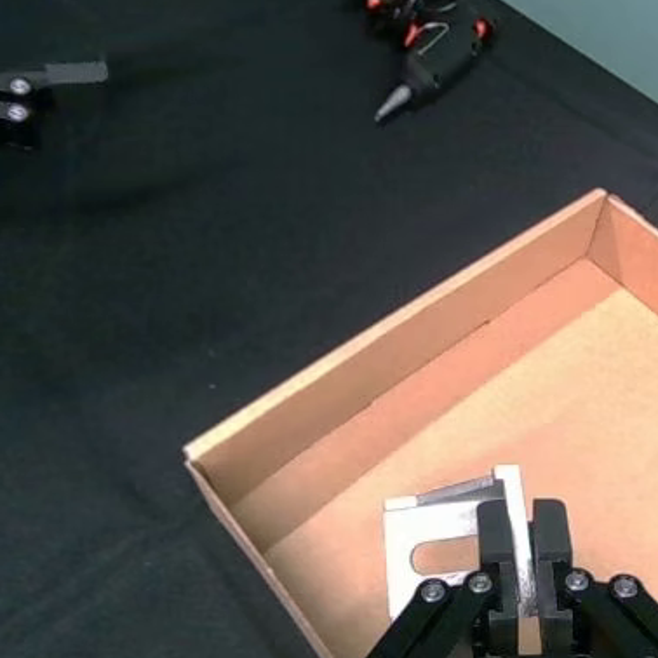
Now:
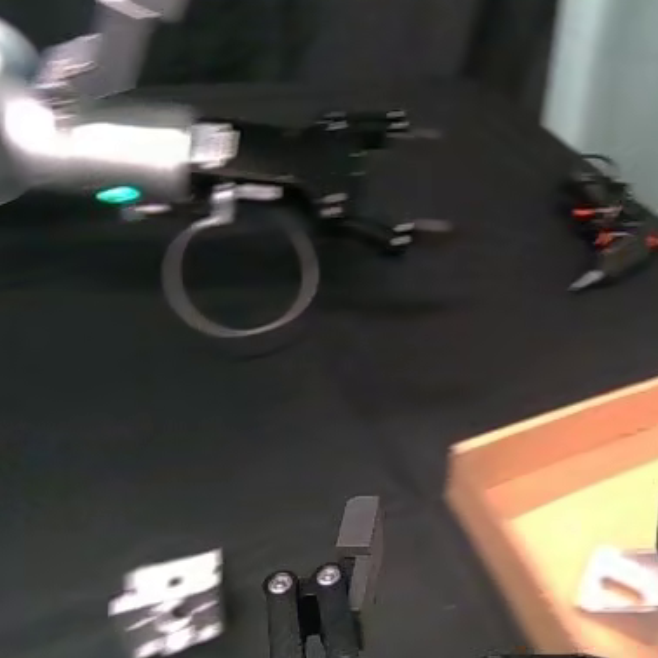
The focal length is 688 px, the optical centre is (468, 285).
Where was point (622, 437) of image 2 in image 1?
[465, 337]
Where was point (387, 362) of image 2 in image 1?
[95, 297]
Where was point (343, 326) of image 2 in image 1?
[19, 249]
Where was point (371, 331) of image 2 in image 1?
[67, 248]
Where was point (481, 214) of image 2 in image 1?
[234, 27]
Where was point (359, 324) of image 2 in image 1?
[46, 241]
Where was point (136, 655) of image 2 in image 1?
out of view
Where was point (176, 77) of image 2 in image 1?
out of view
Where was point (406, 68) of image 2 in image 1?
out of view
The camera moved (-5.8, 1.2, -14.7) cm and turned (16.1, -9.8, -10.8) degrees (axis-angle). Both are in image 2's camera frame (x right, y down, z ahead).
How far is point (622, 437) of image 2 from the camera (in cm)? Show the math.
Match in image 1: (465, 337)
Lens distortion: small
Corrected for the turn = (465, 337) rotated by (-16.1, 9.8, 10.8) degrees = (558, 553)
Disparity in y = 553 − 437 = 116 px
Pixels from centre = 553 − 285 = 268 px
Depth = (focal length × move down − pixels from centre × move ahead) ÷ disparity = (688 × 1.2 − 268 × (-14.7)) ÷ 116 = (825.6 − (-3939.6)) ÷ 116 = 4765.2 ÷ 116 = 41.1 cm
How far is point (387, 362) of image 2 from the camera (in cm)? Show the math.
Match in image 1: (95, 297)
Lens distortion: small
Corrected for the turn = (95, 297) rotated by (-16.1, 9.8, 10.8) degrees = (213, 429)
Disparity in x = 213 − 387 = -174 px
Pixels from centre = 213 − 468 = -255 px
Depth = (focal length × move right − pixels from centre × move ahead) ÷ disparity = (688 × (-5.8) − (-255) × (-14.7)) ÷ (-174) = (-3990.4 − 3748.5) ÷ (-174) = -7738.9 ÷ (-174) = 44.5 cm
